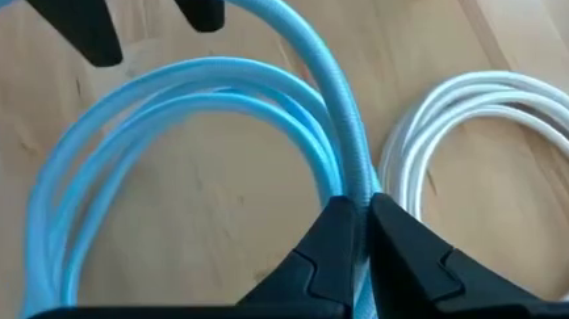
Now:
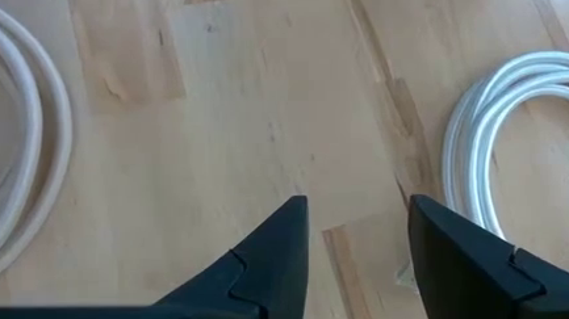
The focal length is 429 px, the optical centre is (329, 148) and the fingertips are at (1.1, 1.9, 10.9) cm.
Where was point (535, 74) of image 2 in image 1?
[470, 95]
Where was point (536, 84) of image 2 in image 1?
[472, 106]
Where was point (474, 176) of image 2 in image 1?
[404, 199]
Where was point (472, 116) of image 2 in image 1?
[404, 141]
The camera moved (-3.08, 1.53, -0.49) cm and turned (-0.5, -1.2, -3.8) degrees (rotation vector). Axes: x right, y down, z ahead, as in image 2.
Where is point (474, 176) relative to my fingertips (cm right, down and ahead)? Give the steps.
Same point in image 1: (404, 199)
Lens distortion: small
With the camera's turn undone = (404, 199) rotated by (0.5, 1.2, 3.8) degrees = (410, 201)
Shift in x = 410 − 474 = -64 px
Pixels from centre = 410 − 329 = 81 px
Depth = (focal length × move right − pixels from centre × move ahead) ÷ shift = (429 × (-3.08) − 81 × (-0.49)) ÷ (-64) = (-1321.32 − (-39.69)) ÷ (-64) = -1281.63 ÷ (-64) = 20.0 cm
Right of the camera = (x − centre x) × depth ÷ focal length = (474 − 329) × 20.0 ÷ 429 = 6.8 cm
Down from the camera = (y − centre y) × depth ÷ focal length = (176 − 148) × 20.0 ÷ 429 = 1.3 cm
From the fingertips = (right, down, depth) − fingertips = (6.8, 1.3, 20.0) − (1.1, 1.9, 10.9) = (5.7, -0.6, 9.1) cm
Between the fingers? no
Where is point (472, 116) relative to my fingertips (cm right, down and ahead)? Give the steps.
Same point in image 1: (404, 141)
Lens distortion: small
With the camera's turn undone = (404, 141) rotated by (0.5, 1.2, 3.8) degrees = (414, 143)
Shift in x = 414 − 472 = -58 px
Pixels from centre = 414 − 329 = 85 px
Depth = (focal length × move right − pixels from centre × move ahead) ÷ shift = (429 × (-3.08) − 85 × (-0.49)) ÷ (-58) = (-1321.32 − (-41.65)) ÷ (-58) = -1279.67 ÷ (-58) = 22.1 cm
Right of the camera = (x − centre x) × depth ÷ focal length = (472 − 329) × 22.1 ÷ 429 = 7.4 cm
Down from the camera = (y − centre y) × depth ÷ focal length = (116 − 148) × 22.1 ÷ 429 = -1.6 cm
From the fingertips = (right, down, depth) − fingertips = (7.4, -1.6, 22.1) − (1.1, 1.9, 10.9) = (6.3, -3.5, 11.2) cm
Between the fingers? no
